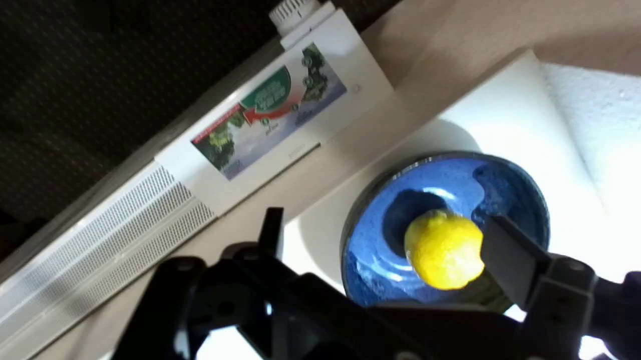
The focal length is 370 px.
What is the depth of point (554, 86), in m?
0.334
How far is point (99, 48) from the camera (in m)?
0.884
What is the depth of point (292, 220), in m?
0.347
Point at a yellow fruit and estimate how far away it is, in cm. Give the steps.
Location: (443, 236)
Endpoints: (442, 210), (446, 289)
Span in the image = √((446 − 442)² + (289 − 210)²) = 79 px
Real span ≈ 7.0 cm
Distance = focal length × real span ÷ span in the image = 370 × 7.0 ÷ 79 = 32.8 cm
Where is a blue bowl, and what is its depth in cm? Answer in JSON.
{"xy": [470, 183], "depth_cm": 34.3}
